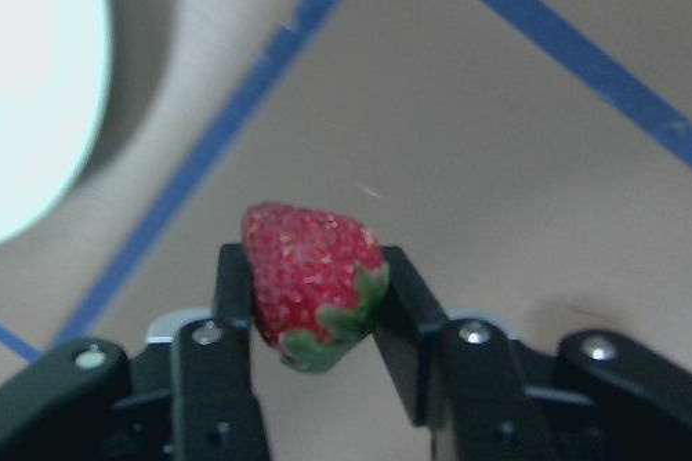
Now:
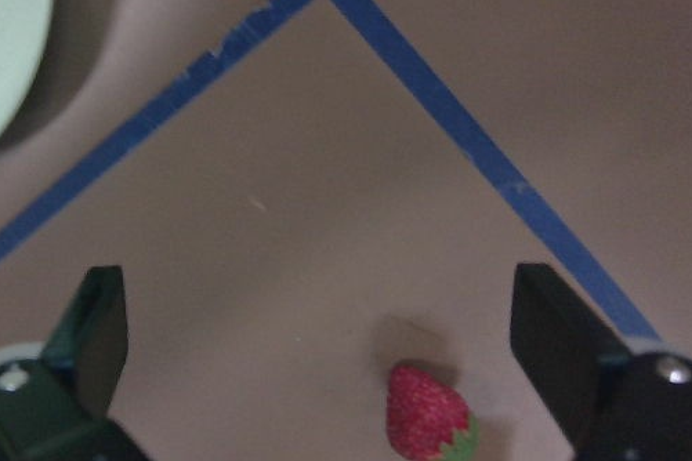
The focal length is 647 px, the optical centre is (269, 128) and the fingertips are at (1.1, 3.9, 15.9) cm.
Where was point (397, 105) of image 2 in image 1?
[505, 53]
